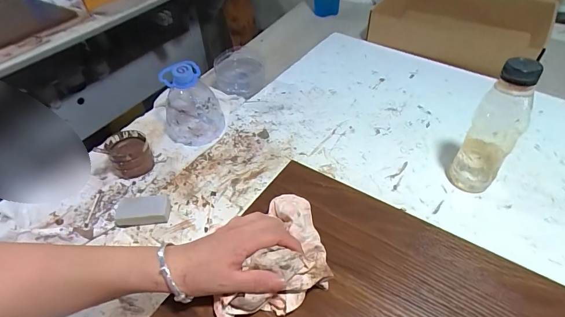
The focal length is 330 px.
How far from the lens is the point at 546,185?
1.700 ft

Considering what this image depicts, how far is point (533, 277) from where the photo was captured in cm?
36.2

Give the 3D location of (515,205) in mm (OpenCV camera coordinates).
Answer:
(347, 70, 497)

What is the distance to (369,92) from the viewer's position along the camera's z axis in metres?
0.693

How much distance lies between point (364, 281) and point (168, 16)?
56.02 inches

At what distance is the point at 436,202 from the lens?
1.646 feet

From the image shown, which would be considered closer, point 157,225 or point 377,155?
point 157,225

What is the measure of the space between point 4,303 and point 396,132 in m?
0.581

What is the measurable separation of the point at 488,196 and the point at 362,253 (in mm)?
259

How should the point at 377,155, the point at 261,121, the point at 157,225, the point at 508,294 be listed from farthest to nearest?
the point at 261,121
the point at 377,155
the point at 157,225
the point at 508,294

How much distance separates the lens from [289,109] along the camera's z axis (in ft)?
2.182

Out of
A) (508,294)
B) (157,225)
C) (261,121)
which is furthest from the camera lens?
(261,121)

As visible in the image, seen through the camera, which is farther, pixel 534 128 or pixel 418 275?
pixel 534 128

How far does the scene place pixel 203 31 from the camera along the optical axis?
202.8 cm

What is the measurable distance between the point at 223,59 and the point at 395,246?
53.7 centimetres

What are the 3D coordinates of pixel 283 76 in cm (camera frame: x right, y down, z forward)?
(0.3, -18.5, 74.9)

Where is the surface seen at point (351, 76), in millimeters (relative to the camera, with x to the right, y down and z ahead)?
(149, -178, 725)

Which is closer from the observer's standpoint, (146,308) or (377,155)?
(146,308)

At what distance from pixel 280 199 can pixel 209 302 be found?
0.140 meters

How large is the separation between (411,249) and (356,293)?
0.085 metres

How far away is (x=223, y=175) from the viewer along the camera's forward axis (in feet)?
1.818

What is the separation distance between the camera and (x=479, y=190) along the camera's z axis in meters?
0.509

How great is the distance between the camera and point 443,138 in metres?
0.605
